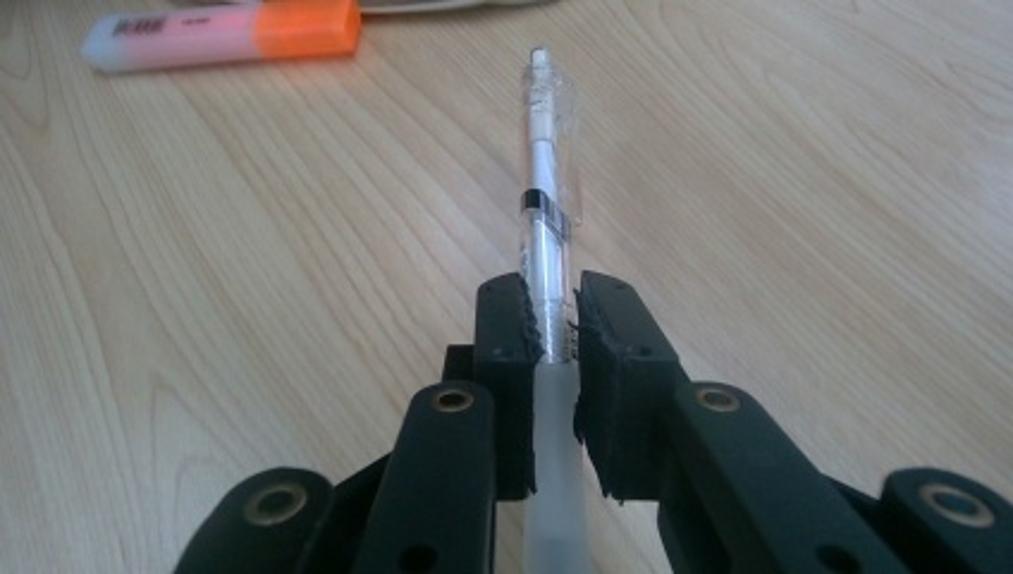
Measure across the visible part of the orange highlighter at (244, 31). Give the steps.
Actual size ≈ 11.9 cm
Opposite edges: (84, 44), (360, 23)
Apparent size = √((360 - 84)² + (44 - 23)²) = 277 px
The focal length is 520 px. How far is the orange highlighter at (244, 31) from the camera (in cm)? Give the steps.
Depth = focal length · actual size / apparent size = 520 · 11.9 / 277 = 22.3 cm
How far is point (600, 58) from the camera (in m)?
0.202
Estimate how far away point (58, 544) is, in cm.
14.2
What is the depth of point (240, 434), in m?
0.151
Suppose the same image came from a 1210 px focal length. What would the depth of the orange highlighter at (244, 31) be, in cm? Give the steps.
Depth = focal length · actual size / apparent size = 1210 · 11.9 / 277 = 52.0 cm
